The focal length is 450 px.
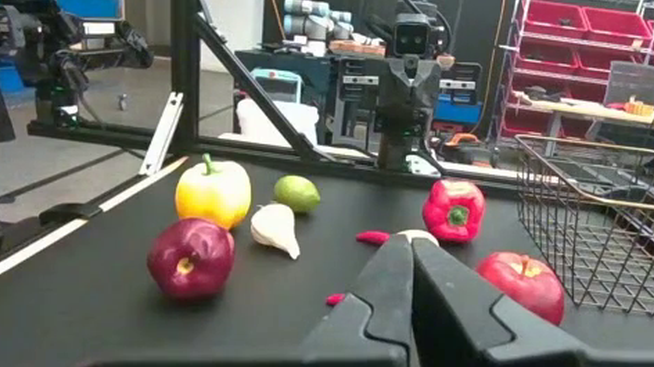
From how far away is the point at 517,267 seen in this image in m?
0.337

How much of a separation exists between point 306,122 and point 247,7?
3135 mm

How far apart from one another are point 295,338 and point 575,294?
1.008ft

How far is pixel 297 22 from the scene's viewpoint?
327.1 centimetres

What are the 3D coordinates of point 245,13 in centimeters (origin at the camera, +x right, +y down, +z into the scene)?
(-90.6, -192.8, 519.2)

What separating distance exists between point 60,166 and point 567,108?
3776 millimetres

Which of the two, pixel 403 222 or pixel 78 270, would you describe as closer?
pixel 78 270

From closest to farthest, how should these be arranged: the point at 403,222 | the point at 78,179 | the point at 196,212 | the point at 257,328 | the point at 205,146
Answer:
1. the point at 257,328
2. the point at 196,212
3. the point at 403,222
4. the point at 205,146
5. the point at 78,179

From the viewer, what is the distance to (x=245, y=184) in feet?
1.738

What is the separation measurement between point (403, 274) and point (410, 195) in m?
0.639

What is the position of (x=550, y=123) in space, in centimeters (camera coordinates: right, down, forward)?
(187.3, -49.8, 361.1)

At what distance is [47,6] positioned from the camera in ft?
2.498

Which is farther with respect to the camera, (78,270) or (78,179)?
(78,179)

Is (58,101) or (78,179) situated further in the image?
(78,179)

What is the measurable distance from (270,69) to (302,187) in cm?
267.2

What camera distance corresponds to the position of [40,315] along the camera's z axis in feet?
1.249

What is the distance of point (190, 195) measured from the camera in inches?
19.42

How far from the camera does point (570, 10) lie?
4.188 m

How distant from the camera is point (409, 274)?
85 millimetres

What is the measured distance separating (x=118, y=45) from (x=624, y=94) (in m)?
3.741

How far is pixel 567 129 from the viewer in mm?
3592

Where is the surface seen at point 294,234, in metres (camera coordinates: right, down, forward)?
(-0.035, 0.057, 0.508)

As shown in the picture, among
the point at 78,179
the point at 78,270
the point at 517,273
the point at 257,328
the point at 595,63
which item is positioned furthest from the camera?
the point at 595,63
